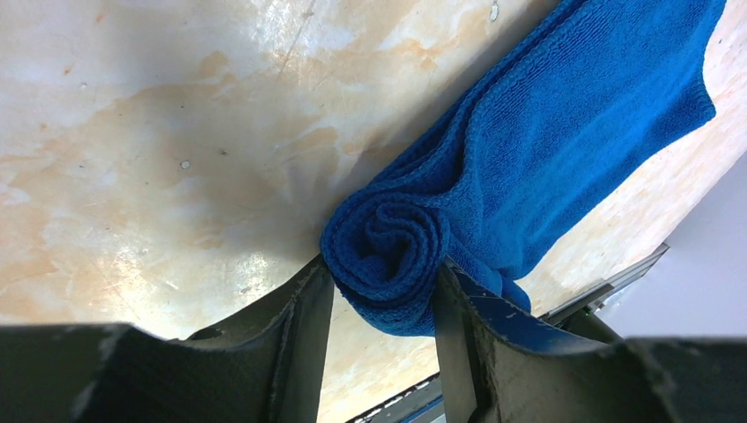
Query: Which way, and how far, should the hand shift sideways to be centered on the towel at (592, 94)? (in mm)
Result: right by 93 mm
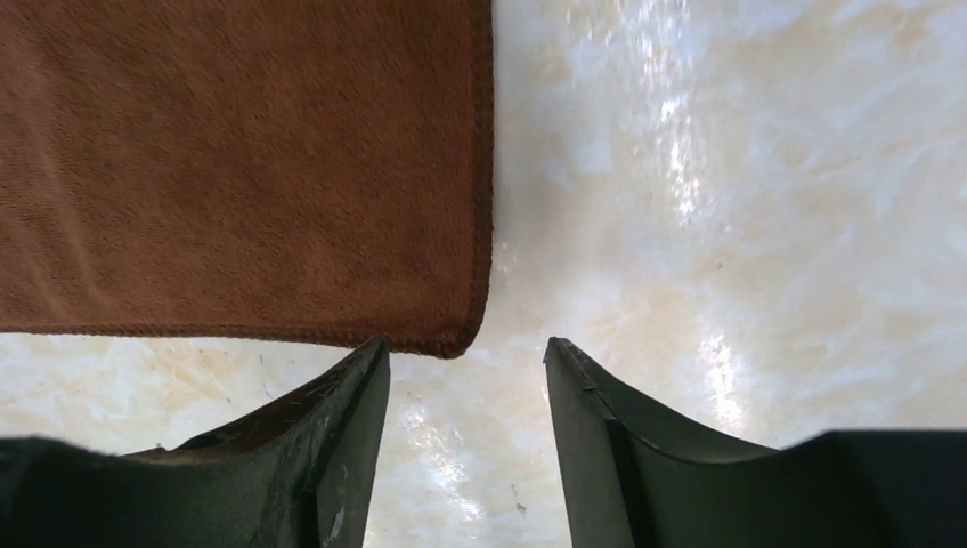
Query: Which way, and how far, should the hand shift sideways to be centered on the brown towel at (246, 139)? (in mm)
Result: left by 71 mm
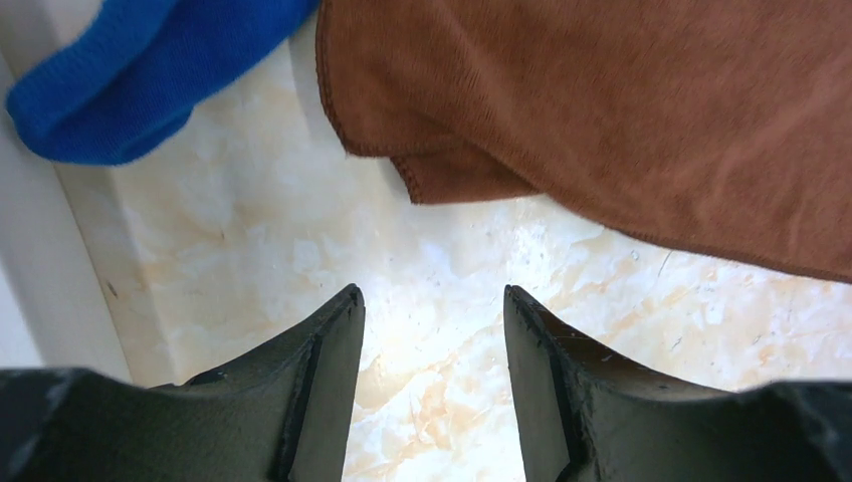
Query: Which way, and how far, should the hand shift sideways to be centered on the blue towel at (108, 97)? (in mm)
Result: left by 118 mm
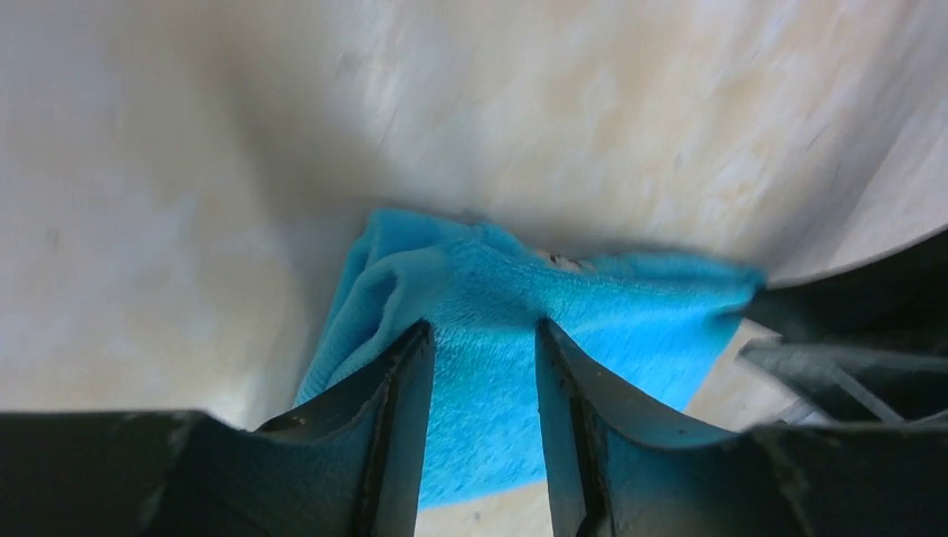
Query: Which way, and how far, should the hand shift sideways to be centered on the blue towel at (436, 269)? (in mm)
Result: left by 12 mm
